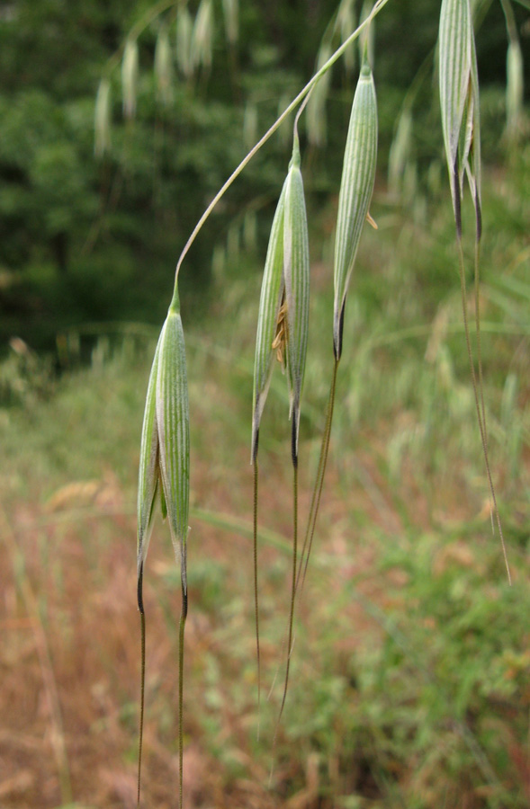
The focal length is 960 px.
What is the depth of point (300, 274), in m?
0.083
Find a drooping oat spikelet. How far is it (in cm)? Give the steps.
Location: (345, 259)
Opposite edges: (300, 587), (363, 57)
Span in the image = sqrt((363 - 300)**2 + (587 - 57)**2) = 534 px
True span ~ 4.6 cm
Distance from the camera = focal length * true span / span in the image = 960 * 4.6 / 534 = 8.3 cm
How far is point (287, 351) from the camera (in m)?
0.084
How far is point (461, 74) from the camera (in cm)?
8.2
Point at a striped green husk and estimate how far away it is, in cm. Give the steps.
Location: (297, 284)
Opposite edges: (294, 454), (297, 138)
Span in the image = sqrt((297 - 294)**2 + (454 - 138)**2) = 316 px
True span ~ 2.7 cm
Distance from the camera = focal length * true span / span in the image = 960 * 2.7 / 316 = 8.2 cm
